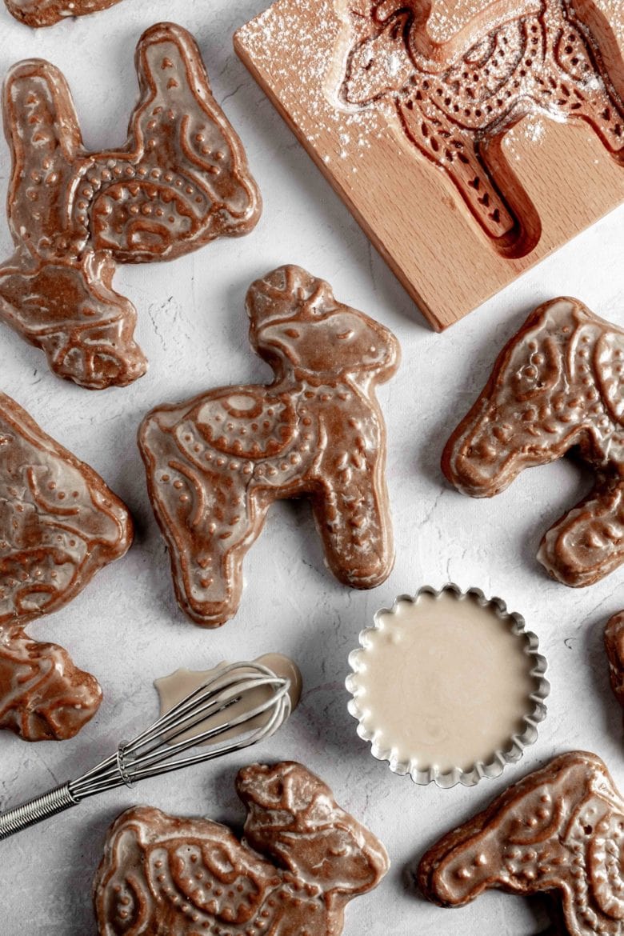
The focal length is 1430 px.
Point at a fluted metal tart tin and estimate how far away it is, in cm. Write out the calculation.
Location: (418, 759)
Opposite edges: (358, 726), (546, 666)
Apparent size = sqrt((546 - 358)^2 + (726 - 666)^2) = 197 px
True size ≈ 6.5 cm
Distance = focal length * true size / apparent size = 1430 * 6.5 / 197 = 47.2 cm
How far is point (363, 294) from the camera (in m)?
0.494
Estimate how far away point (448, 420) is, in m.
0.498
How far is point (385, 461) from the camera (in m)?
0.486
